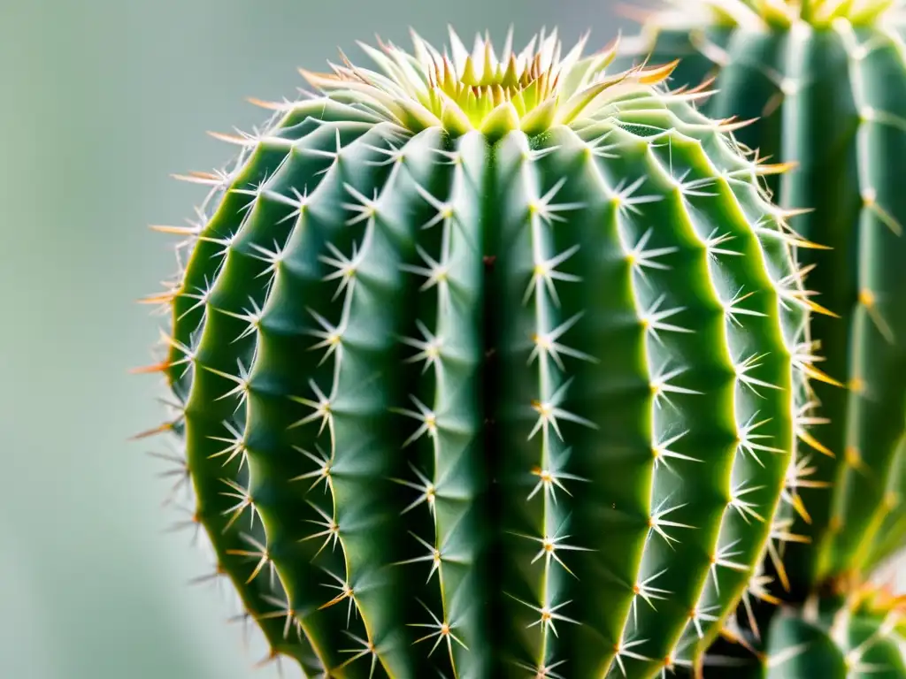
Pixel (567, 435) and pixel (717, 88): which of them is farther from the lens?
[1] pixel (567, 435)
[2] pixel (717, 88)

[2] pixel (717, 88)

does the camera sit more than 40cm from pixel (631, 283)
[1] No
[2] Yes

[1] No

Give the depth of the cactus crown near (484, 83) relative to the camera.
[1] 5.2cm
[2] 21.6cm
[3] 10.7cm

[2] 21.6cm

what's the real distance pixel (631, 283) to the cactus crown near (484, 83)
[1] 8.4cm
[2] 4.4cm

[2] 4.4cm

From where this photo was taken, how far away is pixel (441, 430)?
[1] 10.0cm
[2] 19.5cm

[2] 19.5cm

